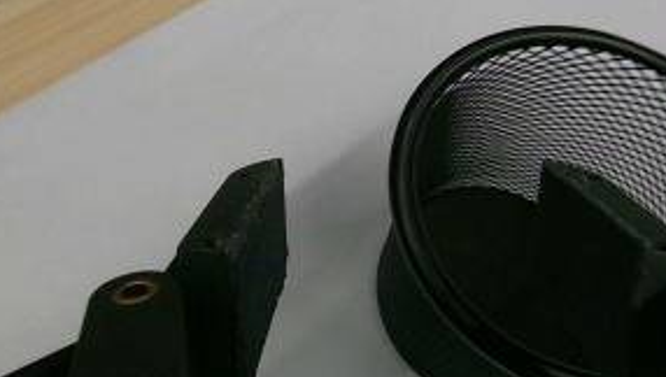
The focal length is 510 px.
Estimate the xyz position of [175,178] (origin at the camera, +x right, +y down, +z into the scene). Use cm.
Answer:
(-6.8, -0.5, 22.5)

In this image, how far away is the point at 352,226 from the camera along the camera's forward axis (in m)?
0.212

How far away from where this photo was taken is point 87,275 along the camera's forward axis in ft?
0.684

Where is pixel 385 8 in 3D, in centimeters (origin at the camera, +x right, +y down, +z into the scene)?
(2.8, -9.5, 26.1)

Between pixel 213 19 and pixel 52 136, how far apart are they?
0.094 metres

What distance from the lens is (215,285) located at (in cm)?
7.3

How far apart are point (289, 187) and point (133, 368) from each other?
166 millimetres

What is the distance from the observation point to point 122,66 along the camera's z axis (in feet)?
0.825

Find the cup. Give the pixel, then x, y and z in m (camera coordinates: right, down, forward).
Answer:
[476, 254], at (0.054, 0.025, 0.188)

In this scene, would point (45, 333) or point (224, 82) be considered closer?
point (45, 333)

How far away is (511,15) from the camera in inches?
10.08

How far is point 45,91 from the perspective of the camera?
24.7cm

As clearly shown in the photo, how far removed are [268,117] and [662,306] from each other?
190mm

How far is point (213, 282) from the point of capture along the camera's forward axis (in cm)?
7.3

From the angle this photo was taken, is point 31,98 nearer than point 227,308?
No

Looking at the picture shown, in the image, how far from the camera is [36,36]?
0.289 meters

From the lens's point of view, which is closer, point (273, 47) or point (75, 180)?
point (75, 180)

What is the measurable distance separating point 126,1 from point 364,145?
0.176m
